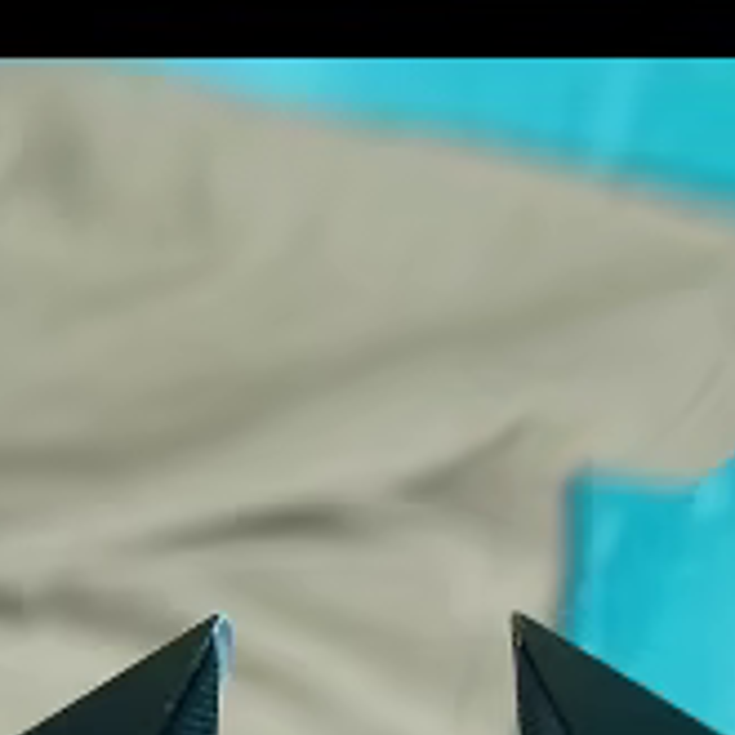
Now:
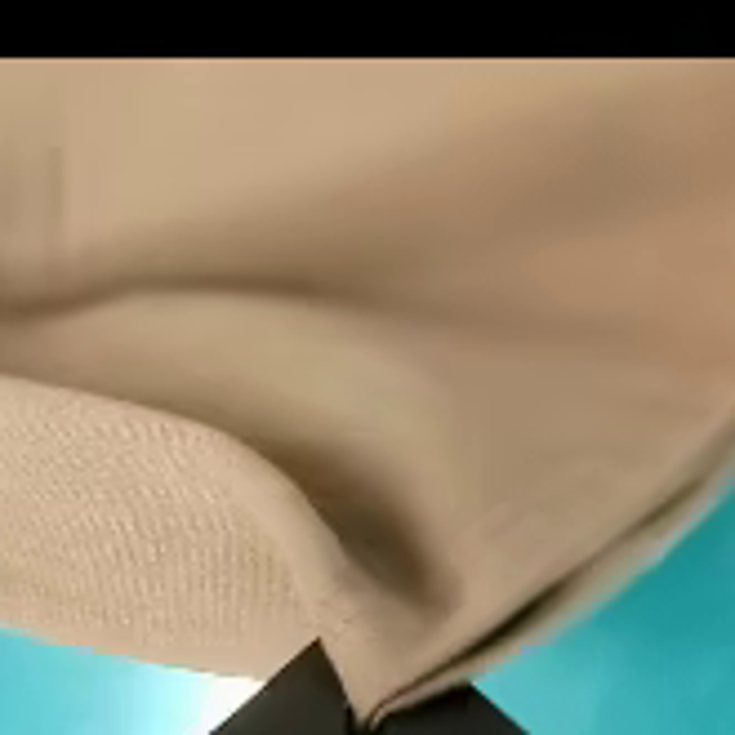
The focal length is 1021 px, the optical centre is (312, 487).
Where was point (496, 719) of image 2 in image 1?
on the gripper
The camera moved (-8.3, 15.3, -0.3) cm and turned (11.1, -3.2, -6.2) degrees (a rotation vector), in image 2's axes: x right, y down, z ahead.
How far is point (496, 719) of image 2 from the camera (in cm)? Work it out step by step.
Same point in image 1: it moves with the camera, so can't triangulate
Estimated depth ≈ 12.5 cm
